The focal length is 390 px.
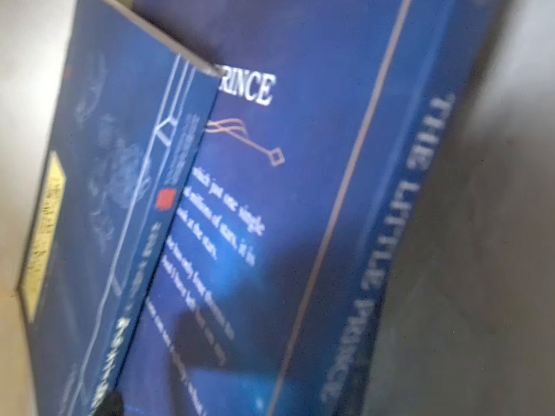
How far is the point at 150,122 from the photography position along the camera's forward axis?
11.2cm

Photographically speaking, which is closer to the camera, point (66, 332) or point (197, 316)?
point (197, 316)

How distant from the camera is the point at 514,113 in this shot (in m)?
0.097

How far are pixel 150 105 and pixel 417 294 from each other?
0.286ft

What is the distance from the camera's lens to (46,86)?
183 mm

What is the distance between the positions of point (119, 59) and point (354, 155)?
0.343ft

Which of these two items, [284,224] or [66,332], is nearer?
[284,224]

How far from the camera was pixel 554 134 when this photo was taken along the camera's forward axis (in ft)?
0.303

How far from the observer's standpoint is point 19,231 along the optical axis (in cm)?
21.1

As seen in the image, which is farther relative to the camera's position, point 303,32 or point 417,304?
point 417,304

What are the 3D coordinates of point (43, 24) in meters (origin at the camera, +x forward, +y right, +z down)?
(0.169, -0.116, -0.086)

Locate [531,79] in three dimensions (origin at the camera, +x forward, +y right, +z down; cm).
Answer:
(9.5, 5.2, -2.6)

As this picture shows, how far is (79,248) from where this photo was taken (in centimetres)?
14.9

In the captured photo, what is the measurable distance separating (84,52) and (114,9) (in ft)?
0.109

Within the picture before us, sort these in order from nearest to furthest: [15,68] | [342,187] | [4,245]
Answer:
1. [342,187]
2. [15,68]
3. [4,245]

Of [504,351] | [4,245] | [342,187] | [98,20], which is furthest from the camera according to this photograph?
[4,245]

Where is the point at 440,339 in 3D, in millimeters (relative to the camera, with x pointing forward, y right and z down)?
(102, 36, 28)

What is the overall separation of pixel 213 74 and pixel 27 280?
0.199 meters

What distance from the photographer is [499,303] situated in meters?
0.096

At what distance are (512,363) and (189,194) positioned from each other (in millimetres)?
80

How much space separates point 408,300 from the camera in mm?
106

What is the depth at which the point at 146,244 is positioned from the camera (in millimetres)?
111

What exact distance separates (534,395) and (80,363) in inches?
5.31
